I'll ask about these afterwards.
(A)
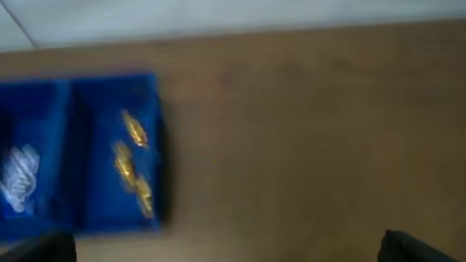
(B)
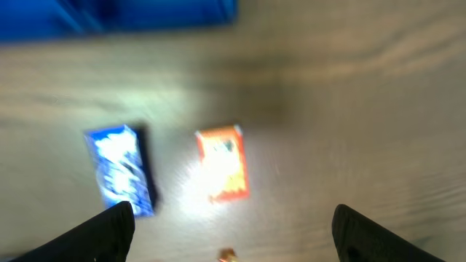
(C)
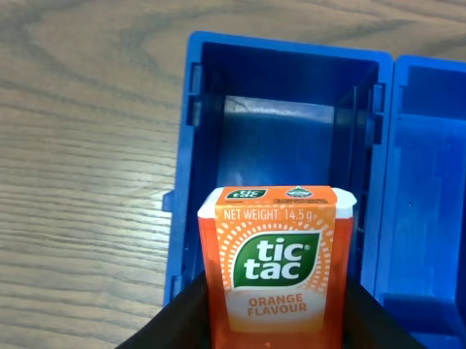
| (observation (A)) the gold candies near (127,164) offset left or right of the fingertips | 0.125 m to the left |
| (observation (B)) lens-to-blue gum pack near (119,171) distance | 0.181 m |
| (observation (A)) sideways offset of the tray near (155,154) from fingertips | 0.077 m to the left |
